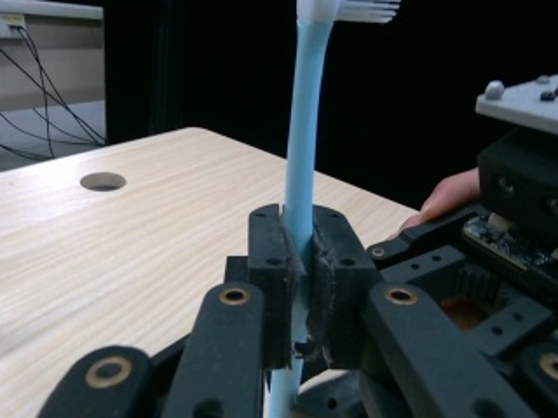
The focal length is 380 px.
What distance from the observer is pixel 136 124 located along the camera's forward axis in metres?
1.449

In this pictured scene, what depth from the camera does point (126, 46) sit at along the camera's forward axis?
4.168 ft

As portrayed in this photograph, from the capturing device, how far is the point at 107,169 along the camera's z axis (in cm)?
46.2

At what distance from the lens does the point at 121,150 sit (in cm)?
51.8

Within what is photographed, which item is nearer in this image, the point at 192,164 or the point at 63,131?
the point at 192,164

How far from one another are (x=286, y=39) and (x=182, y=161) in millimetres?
692

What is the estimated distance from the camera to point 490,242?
5.82 inches

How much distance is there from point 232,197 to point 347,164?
664mm

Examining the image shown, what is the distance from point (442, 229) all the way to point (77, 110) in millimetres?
1813

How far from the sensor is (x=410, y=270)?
15.2 cm

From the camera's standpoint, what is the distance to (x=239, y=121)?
1.258m

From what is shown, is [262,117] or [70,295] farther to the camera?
[262,117]

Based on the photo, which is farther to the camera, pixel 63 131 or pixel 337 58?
pixel 63 131

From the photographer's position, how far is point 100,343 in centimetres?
24.3

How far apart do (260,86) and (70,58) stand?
0.870 metres

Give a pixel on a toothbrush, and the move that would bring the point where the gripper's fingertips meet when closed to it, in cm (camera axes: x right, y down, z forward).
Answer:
[304,164], offset (0.1, -1.8, -2.1)

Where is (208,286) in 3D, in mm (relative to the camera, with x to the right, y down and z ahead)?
(-59, 64, 312)

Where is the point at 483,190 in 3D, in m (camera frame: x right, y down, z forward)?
(0.078, -0.007, 0.147)
